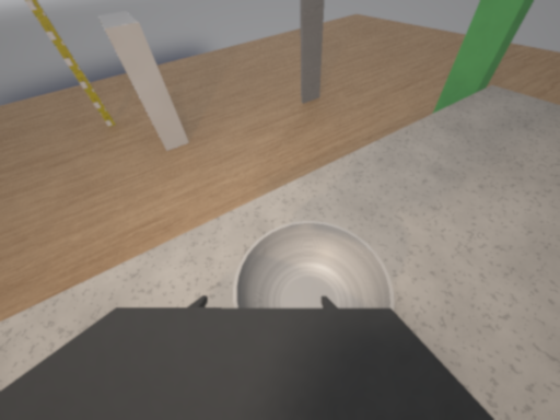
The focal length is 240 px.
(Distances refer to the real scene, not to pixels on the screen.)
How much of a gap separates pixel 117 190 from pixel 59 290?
2.551 feet

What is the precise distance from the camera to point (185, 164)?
1975mm

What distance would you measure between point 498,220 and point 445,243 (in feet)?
0.26

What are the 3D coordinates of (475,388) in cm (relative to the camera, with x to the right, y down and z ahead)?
(15.1, 13.9, 18.6)

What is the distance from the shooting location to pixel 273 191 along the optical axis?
0.34 m

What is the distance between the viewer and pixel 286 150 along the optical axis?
6.559ft

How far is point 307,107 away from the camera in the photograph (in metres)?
2.46

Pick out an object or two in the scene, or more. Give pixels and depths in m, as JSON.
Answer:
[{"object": "bowl", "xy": [312, 269], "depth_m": 0.257}]

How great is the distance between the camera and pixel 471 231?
0.28 metres

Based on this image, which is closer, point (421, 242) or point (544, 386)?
point (544, 386)

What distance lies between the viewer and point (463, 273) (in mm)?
246

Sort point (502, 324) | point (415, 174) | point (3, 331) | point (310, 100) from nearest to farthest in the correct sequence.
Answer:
point (502, 324)
point (3, 331)
point (415, 174)
point (310, 100)

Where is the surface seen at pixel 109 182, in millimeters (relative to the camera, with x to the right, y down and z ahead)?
(-1346, -221, 1898)

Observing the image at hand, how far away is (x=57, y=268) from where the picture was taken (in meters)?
1.40

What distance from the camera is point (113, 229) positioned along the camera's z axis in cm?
157.1

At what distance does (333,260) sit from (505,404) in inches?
6.40

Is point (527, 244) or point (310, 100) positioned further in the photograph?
point (310, 100)

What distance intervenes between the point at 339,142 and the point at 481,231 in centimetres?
185.3
